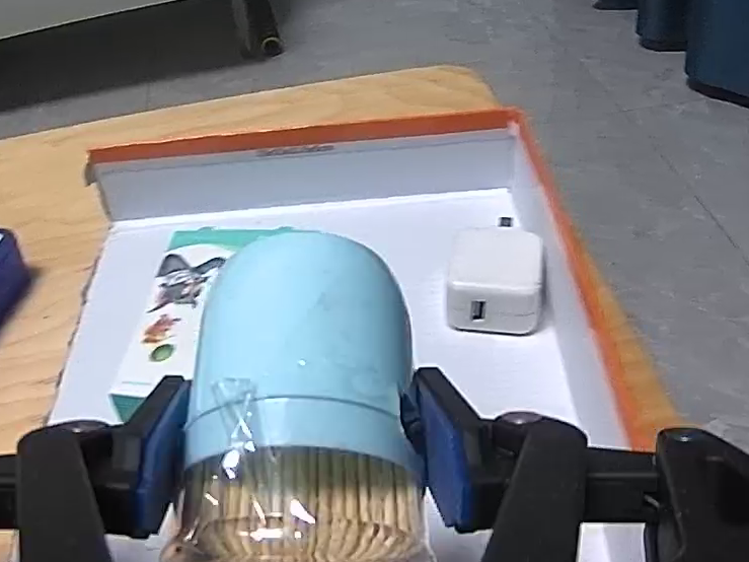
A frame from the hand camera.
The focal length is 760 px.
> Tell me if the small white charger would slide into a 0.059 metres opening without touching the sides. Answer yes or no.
Yes
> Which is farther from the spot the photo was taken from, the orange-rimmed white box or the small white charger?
The orange-rimmed white box
